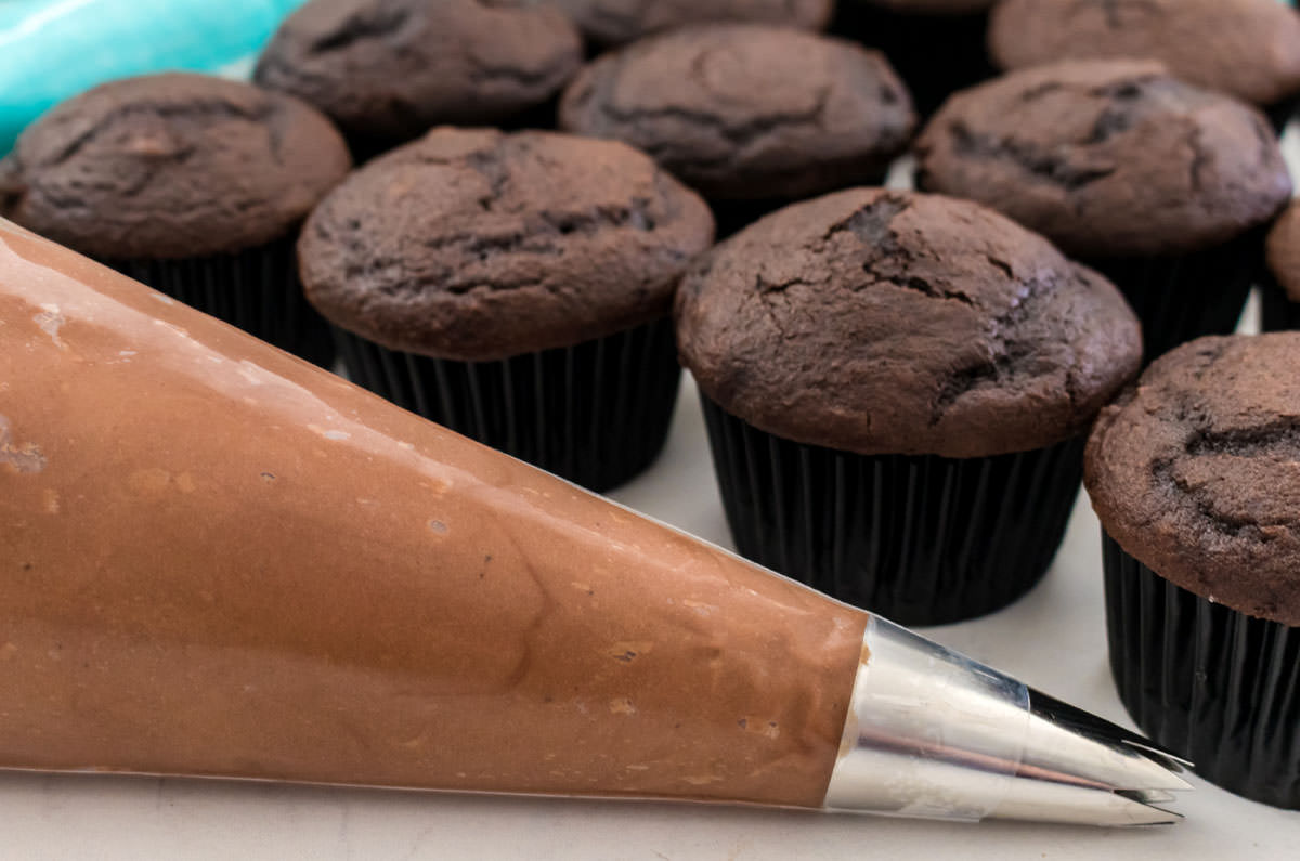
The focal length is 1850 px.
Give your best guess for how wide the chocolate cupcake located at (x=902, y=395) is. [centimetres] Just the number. 6.7
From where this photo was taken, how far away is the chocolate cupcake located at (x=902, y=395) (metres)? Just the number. 0.265
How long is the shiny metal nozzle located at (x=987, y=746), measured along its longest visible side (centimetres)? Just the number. 4.6
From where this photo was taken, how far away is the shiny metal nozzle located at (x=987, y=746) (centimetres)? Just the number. 24.4
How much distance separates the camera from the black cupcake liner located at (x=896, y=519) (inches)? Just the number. 11.1
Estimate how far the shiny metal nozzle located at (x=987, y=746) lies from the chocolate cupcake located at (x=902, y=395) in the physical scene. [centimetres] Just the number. 5.2
